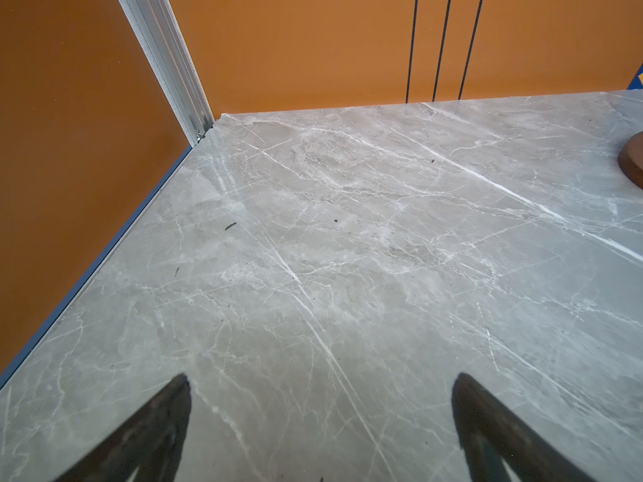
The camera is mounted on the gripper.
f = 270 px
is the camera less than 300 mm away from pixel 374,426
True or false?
true
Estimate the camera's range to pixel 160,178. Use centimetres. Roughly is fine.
~37 cm
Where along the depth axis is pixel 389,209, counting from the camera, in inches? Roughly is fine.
~10 in
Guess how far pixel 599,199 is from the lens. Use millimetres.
~222 mm
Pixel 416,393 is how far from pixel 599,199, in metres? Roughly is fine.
~0.22 m
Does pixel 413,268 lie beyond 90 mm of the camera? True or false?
true
